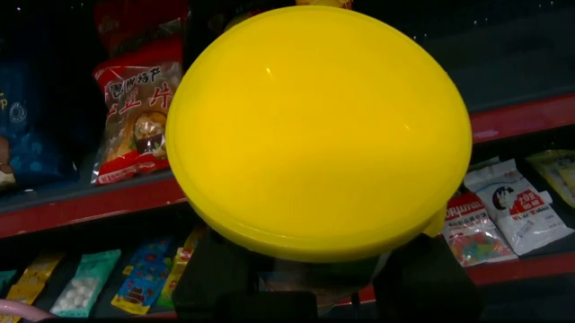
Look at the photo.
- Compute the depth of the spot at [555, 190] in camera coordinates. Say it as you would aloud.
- Seven hundred thirty millimetres.
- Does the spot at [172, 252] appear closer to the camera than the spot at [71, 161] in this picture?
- No.
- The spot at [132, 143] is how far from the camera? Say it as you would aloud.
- Four hundred eighty-five millimetres.
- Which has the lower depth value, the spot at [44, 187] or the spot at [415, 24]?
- The spot at [44, 187].
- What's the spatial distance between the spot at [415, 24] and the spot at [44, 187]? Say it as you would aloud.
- Eight hundred one millimetres.
